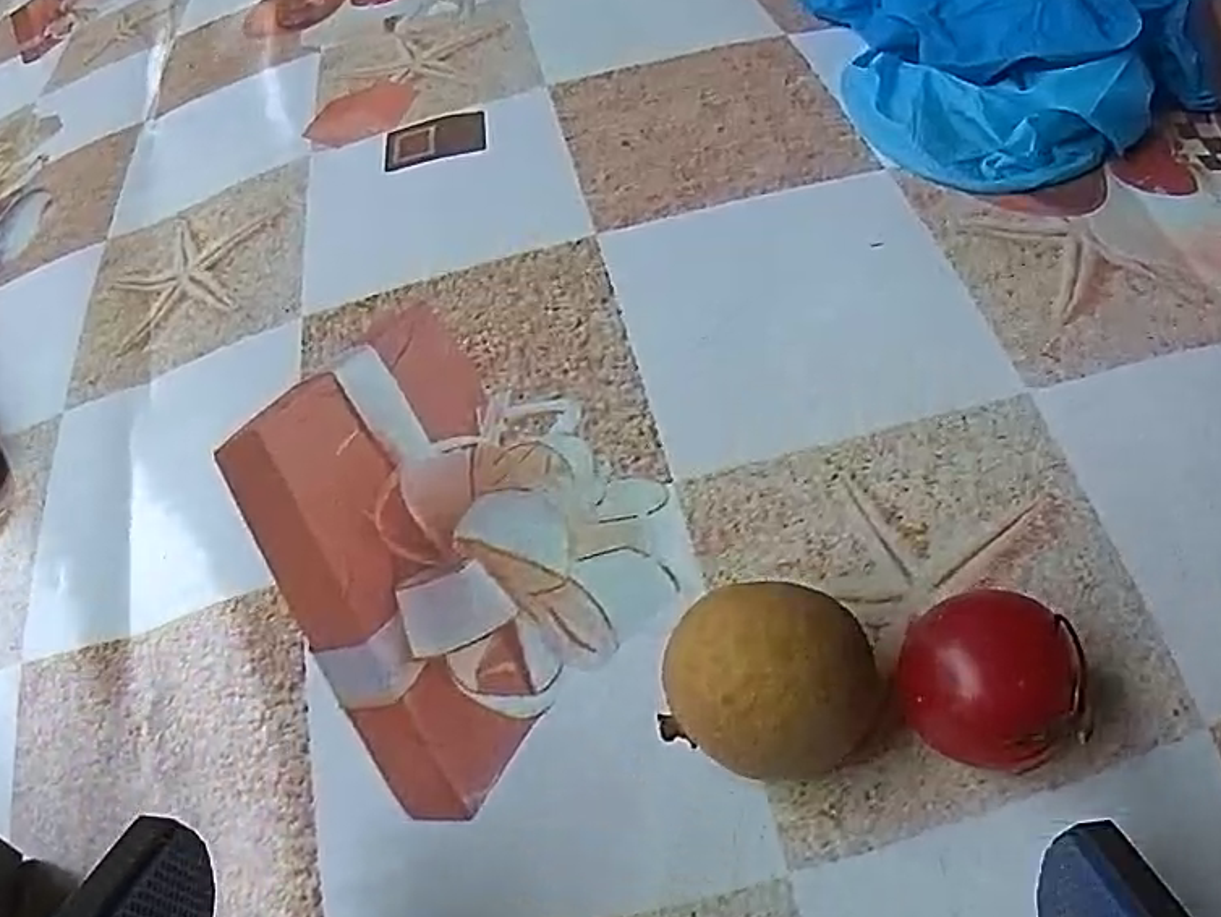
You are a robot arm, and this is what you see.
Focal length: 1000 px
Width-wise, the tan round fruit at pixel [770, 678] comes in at 2.7 centimeters.
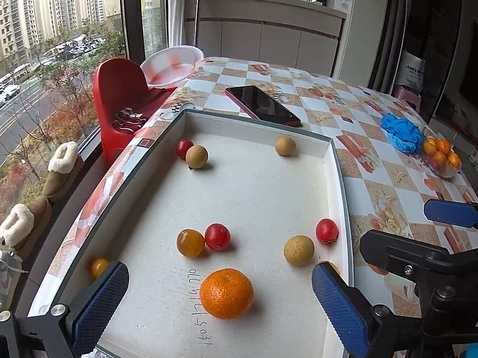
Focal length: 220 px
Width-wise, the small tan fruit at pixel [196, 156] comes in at 2.5 centimeters.
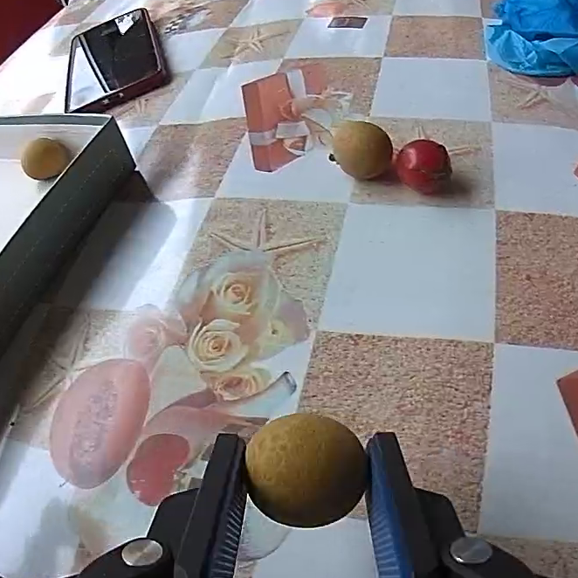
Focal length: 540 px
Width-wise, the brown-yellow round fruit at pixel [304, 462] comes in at 2.5 centimeters.
